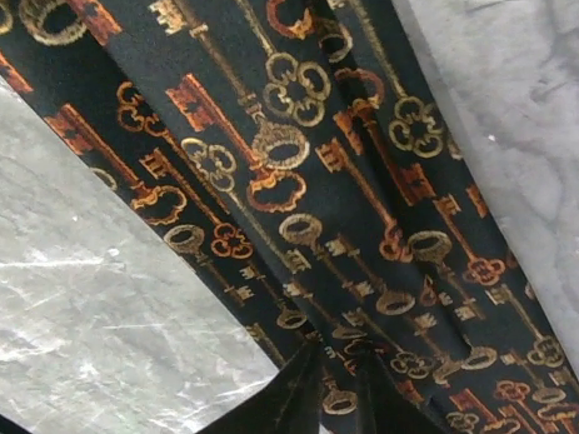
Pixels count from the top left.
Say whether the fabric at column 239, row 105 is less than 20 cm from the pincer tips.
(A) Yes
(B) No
(A)
